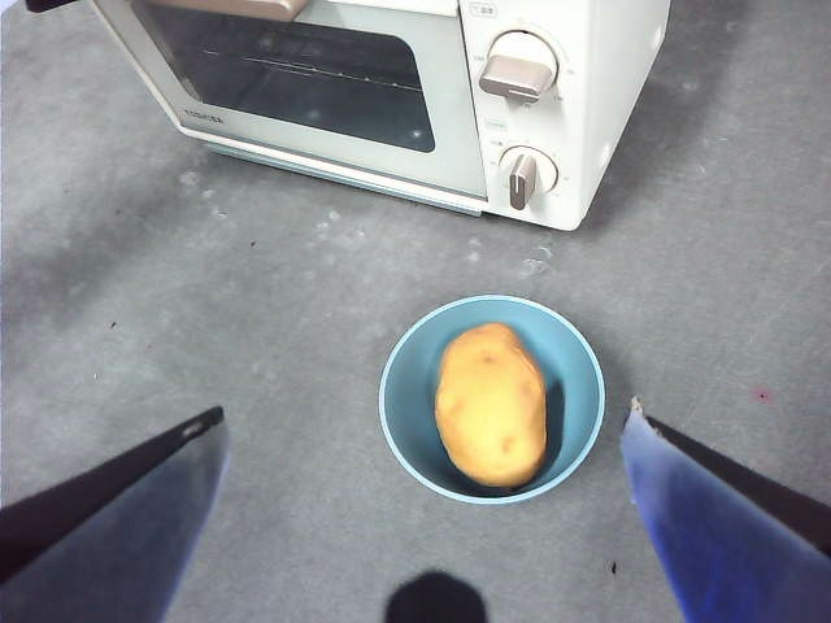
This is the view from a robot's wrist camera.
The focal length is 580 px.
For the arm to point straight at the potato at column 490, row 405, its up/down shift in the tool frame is 86 millimetres down.
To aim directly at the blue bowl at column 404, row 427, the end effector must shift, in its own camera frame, down.
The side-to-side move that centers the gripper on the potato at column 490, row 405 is 34 millimetres to the right.
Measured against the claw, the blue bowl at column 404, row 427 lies left.
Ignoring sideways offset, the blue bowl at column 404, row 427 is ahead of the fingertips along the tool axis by 168 millimetres.
